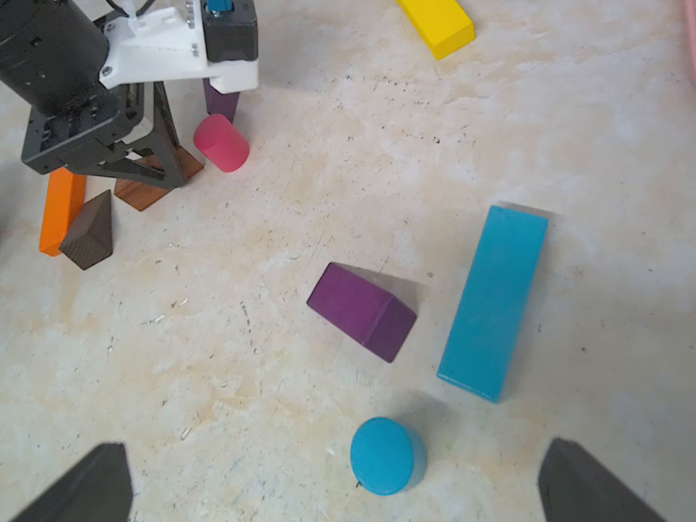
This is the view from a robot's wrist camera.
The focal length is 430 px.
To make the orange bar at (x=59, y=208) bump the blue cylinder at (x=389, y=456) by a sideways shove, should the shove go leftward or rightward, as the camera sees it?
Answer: Rightward
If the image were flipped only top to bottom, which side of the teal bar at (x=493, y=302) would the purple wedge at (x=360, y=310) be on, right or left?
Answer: Left
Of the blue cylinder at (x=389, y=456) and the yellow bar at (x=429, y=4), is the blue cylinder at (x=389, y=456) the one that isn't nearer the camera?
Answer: No
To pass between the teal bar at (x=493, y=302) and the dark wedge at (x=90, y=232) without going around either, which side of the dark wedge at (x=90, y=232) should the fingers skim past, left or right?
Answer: Right
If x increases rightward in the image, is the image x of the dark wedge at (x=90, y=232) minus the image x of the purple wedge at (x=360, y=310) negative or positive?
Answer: Negative
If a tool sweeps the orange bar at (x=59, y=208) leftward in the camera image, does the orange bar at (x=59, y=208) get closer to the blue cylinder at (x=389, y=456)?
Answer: No
